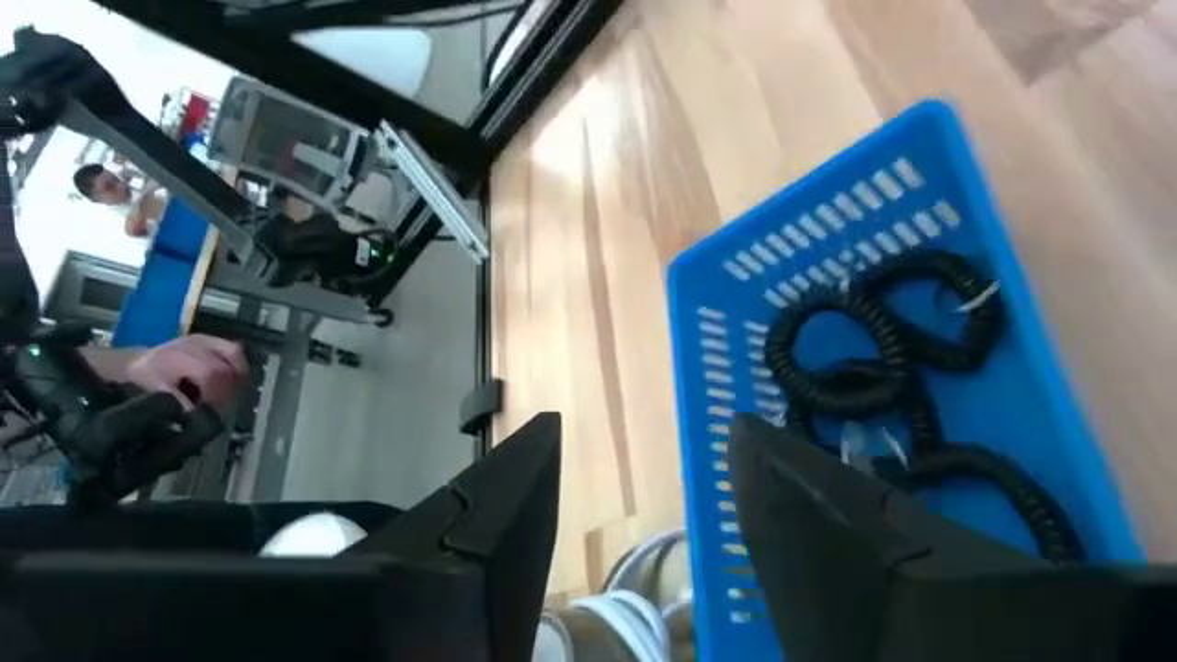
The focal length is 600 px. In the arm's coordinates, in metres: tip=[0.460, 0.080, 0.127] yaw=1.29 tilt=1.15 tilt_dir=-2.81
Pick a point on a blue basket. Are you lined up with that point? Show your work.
Blue basket: pixel (892, 201)
Going straight down, the gripper lands at: (974, 523)
Offset right in the image ~ 0.016 m (as if seen from straight overhead; perspective puts the point's pixel left of the landing spot)
Offset up in the image ~ 0.099 m
Image right, in the arm's axes = (cos(yaw), sin(yaw)) = (cos(1.29), sin(1.29)) = (0.277, 0.961)
Image up, in the arm's axes = (-sin(yaw), cos(yaw)) = (-0.961, 0.277)
Move = offset right * image right + offset up * image up = 0.016 * (0.277, 0.961) + 0.099 * (-0.961, 0.277) = (-0.091, 0.043) m
Target = tip + move = (0.460, 0.080) + (-0.091, 0.043) = (0.369, 0.123) m
Distance to move = sqrt((-0.091)**2 + 0.043**2) = 0.101 m
Lined up (within 0.02 m)? 0.101 >= 0.02, so no
